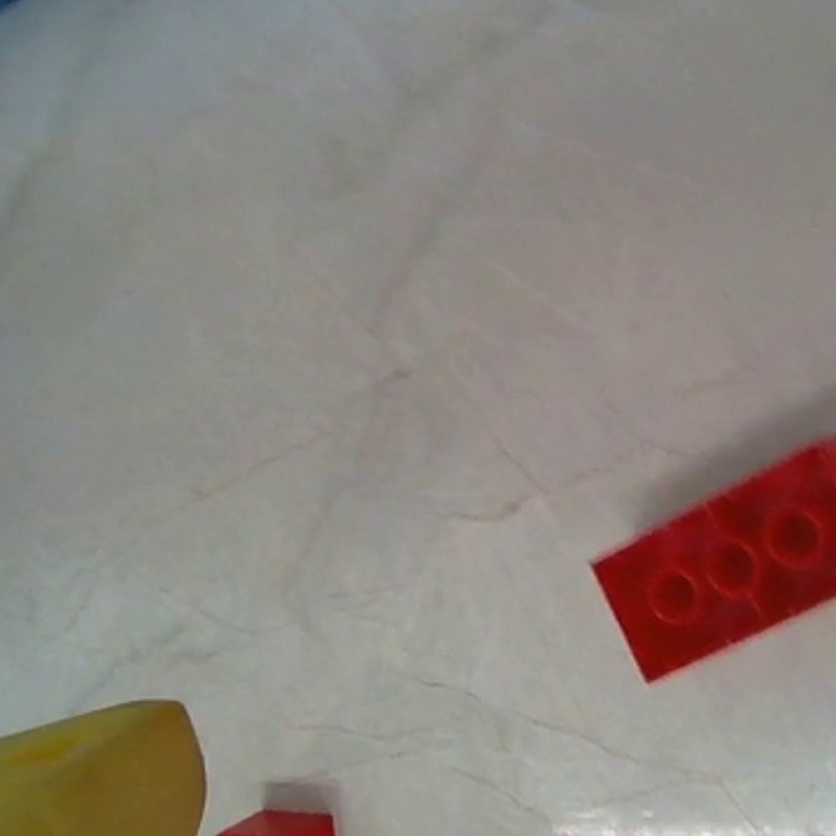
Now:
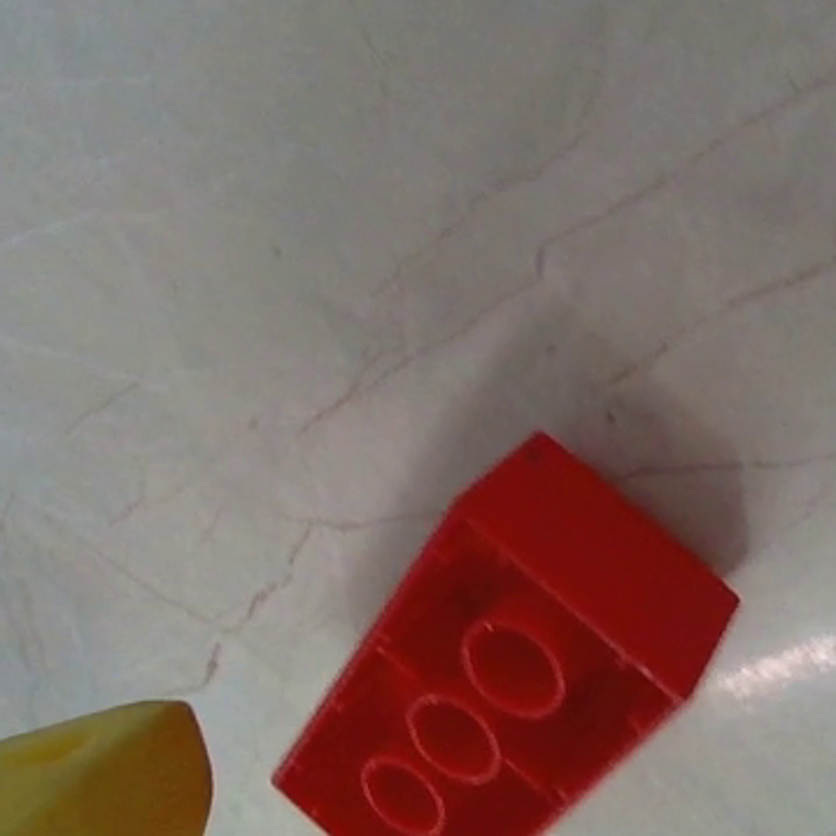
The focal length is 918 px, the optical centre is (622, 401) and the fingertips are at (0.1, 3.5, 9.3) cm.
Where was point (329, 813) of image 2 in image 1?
[618, 594]
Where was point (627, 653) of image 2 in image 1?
out of view
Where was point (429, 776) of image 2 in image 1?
[700, 586]
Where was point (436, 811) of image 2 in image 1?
[692, 609]
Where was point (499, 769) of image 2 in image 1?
[747, 592]
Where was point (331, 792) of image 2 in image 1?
[627, 581]
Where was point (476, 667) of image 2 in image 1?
[773, 527]
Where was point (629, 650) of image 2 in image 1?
out of view
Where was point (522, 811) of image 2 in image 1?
[745, 622]
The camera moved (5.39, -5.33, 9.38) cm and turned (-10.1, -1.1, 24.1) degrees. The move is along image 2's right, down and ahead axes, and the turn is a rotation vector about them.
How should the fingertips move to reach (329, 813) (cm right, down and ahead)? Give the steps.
Match in image 1: (618, 594)
Lens distortion: small
Without the rotation = (618, 594) rotated by (10.1, 1.1, -24.1) degrees = (679, 416)
Shift in y = 416 - 813 = -397 px
Pixels from centre = 416 - 401 = 15 px
Depth = (focal length × move down - pixels from centre × move ahead) / shift = (918 × (-5.33) - 15 × 9.38) / (-397) = (-4892.94 - 140.7) / (-397) = -5033.64 / (-397) = 12.7 cm
Right of the camera = (x - centre x) × depth / focal length = (329 - 622) × 12.7 / 918 = -4.1 cm
Down from the camera = (y - centre y) × depth / focal length = (813 - 401) × 12.7 / 918 = 5.7 cm
Offset = (right, down, depth) - fingertips = (-4.1, 5.7, 12.7) - (0.1, 3.5, 9.3) = (-4.2, 2.2, 3.4) cm
Between the fingers? no
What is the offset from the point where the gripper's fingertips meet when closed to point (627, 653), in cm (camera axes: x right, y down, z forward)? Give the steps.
Match in image 1: out of view, so can't triangulate
Estimated depth ≈ 9.2 cm
Right of the camera = (x - centre x) × depth / focal length = (627 - 622) × 9.2 / 918 = 0.1 cm
Down from the camera = (y - centre y) × depth / focal length = (653 - 401) × 9.2 / 918 = 2.5 cm
Offset = (right, down, depth) - fingertips = (0.1, 2.5, 9.2) - (0.1, 3.5, 9.3) = (0.0, -1.0, -0.1) cm
Between the fingers? yes
